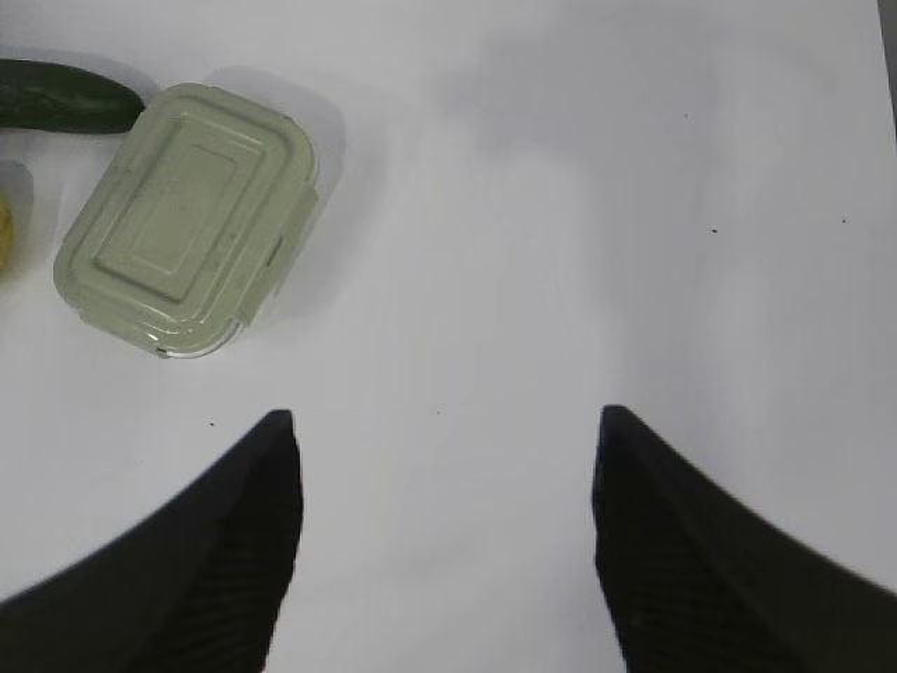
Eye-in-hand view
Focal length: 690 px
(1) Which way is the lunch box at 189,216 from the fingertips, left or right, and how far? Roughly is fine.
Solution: That's 5 inches left.
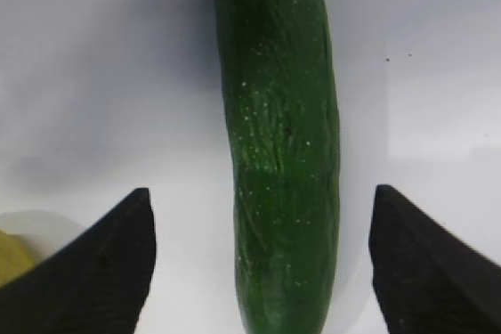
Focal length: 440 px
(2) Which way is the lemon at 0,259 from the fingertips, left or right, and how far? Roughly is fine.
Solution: That's 4 inches left.
